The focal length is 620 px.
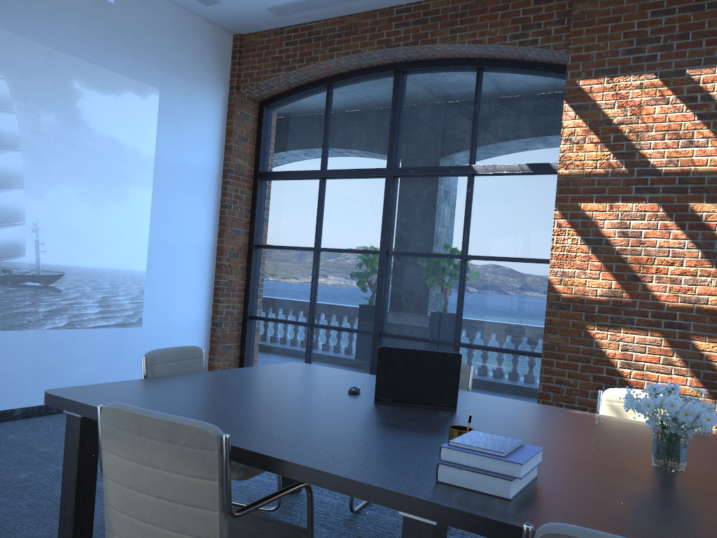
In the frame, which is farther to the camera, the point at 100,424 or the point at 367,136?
the point at 367,136

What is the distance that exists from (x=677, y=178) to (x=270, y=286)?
4.32 metres

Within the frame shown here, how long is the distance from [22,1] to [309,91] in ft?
9.47

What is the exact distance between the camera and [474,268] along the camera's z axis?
19.2 ft

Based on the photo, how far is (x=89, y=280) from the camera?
564cm

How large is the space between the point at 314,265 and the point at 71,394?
4.29 m

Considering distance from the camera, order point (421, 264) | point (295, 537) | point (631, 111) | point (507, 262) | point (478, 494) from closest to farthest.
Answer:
point (478, 494) < point (295, 537) < point (631, 111) < point (507, 262) < point (421, 264)

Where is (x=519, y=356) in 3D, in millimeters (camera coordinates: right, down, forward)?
(1457, 563, 5602)

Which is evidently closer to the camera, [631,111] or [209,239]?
[631,111]

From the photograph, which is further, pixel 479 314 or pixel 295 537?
pixel 479 314

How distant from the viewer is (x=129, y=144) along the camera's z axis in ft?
19.3

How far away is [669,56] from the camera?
180 inches

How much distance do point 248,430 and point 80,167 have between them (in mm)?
4146

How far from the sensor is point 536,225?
555 cm

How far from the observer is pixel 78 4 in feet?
17.5

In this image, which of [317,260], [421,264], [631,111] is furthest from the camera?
[317,260]

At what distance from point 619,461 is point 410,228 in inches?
165

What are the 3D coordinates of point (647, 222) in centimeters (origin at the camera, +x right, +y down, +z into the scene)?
(216, -53, 463)

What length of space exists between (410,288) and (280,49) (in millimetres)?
2905

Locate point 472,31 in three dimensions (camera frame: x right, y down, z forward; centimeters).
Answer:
(100, -229, 544)

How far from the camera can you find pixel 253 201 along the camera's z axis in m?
7.21

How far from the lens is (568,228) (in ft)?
16.2

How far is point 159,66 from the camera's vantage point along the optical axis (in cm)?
610
